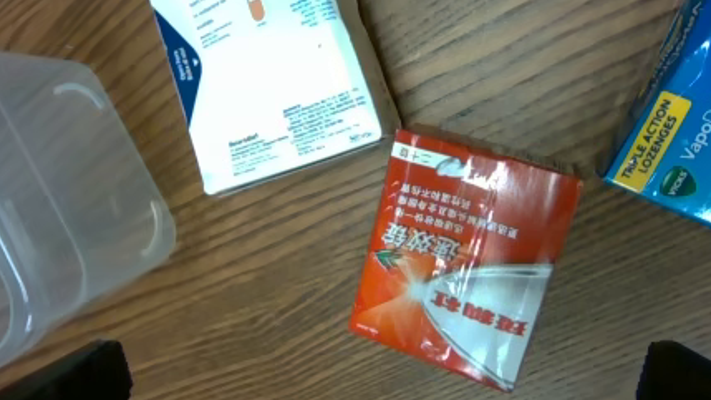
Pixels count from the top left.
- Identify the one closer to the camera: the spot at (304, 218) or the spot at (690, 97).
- The spot at (690, 97)
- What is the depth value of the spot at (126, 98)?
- 28 centimeters
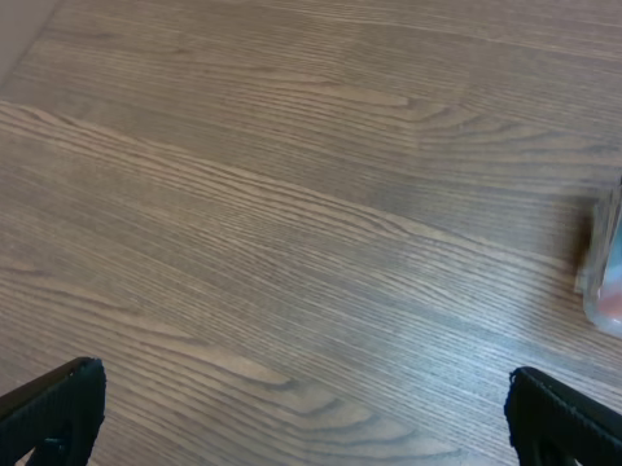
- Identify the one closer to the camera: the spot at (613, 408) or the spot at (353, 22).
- The spot at (613, 408)
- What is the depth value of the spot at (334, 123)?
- 41 centimeters
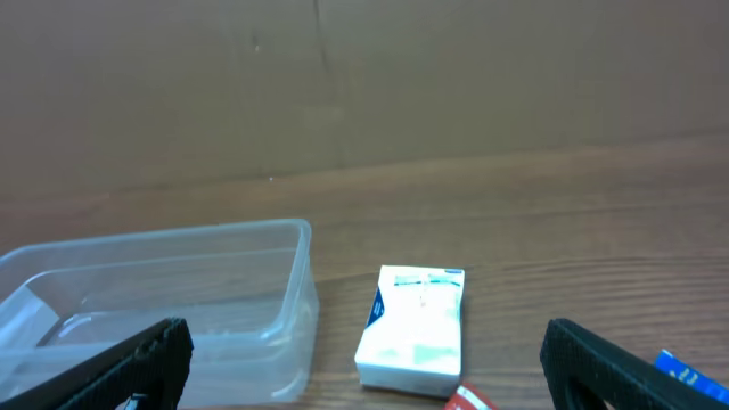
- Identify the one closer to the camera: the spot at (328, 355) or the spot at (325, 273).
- The spot at (328, 355)
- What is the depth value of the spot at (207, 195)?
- 63 centimeters
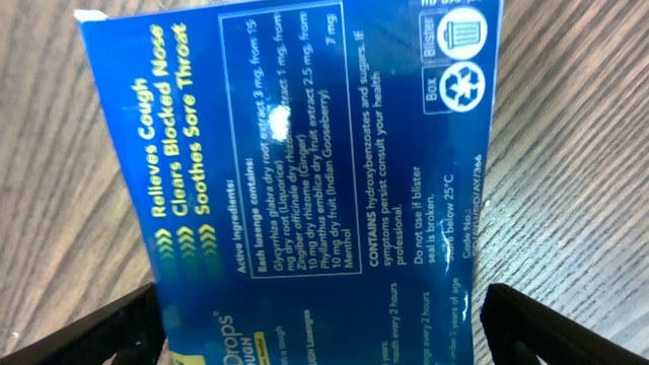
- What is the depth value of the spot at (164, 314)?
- 8 centimeters
